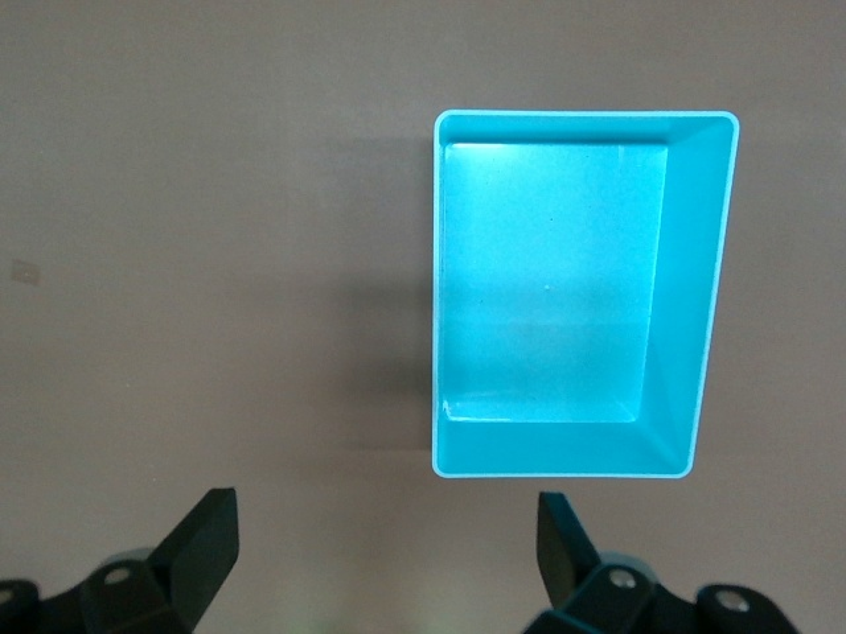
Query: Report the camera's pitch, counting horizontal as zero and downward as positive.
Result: 77 degrees.
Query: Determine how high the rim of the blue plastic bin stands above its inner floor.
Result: 9.7 centimetres.
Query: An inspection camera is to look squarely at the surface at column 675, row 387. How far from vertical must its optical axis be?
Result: 87 degrees.
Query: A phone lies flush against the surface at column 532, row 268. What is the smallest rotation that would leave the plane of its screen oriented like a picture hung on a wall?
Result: 90 degrees.
